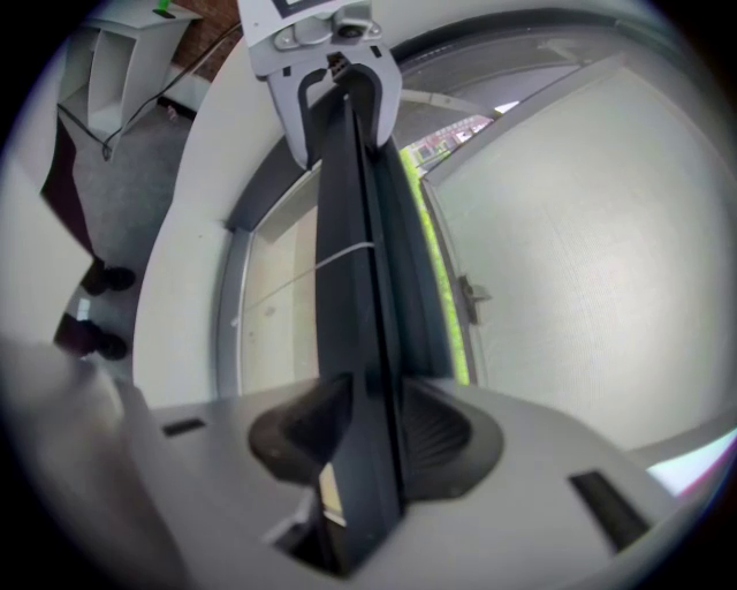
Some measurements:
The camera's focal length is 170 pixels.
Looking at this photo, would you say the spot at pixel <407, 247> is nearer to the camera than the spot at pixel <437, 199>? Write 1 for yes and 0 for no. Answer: 1
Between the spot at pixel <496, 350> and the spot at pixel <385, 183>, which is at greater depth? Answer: the spot at pixel <496, 350>
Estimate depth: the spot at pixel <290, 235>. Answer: about 652 millimetres
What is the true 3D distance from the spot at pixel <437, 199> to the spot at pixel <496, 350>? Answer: about 438 millimetres
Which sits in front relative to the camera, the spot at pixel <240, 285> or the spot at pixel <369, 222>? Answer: the spot at pixel <369, 222>
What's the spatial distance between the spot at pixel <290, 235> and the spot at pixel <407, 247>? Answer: about 663 millimetres
